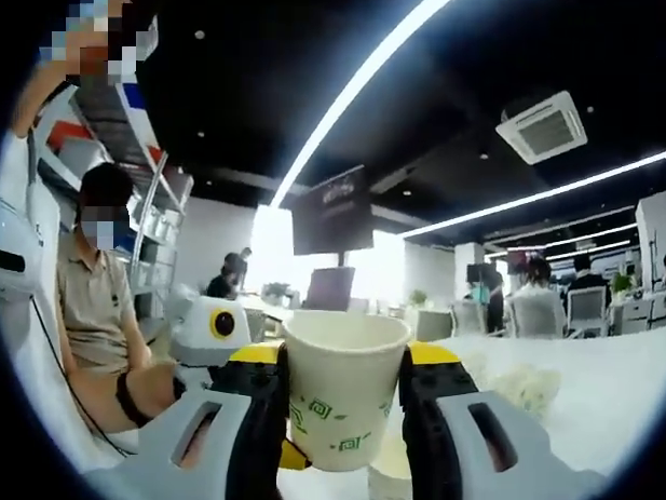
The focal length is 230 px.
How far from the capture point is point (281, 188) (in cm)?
397.9

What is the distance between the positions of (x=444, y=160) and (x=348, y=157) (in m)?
1.420

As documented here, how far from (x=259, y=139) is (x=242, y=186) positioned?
5.434ft

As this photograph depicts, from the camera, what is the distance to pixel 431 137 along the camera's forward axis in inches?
96.66

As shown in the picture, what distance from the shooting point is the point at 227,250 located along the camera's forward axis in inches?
180.32

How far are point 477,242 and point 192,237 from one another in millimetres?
6887

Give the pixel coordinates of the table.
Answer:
[587,400]

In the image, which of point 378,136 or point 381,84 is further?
point 378,136

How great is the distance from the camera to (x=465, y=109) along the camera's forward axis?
1838 millimetres

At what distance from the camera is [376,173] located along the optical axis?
138.03 inches

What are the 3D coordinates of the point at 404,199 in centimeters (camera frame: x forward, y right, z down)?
(419.5, 137.3, -97.6)

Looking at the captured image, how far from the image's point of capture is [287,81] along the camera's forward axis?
74.72 inches

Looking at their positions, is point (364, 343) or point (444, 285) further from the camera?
point (444, 285)

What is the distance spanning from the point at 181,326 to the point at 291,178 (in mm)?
3668

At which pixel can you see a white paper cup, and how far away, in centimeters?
(344, 382), 8.0 centimeters

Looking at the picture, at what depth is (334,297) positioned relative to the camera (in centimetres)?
108.8

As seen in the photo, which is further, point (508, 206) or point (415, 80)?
point (508, 206)

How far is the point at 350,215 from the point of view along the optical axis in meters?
1.011

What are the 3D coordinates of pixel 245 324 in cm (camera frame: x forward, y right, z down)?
(19.8, -8.3, 7.1)
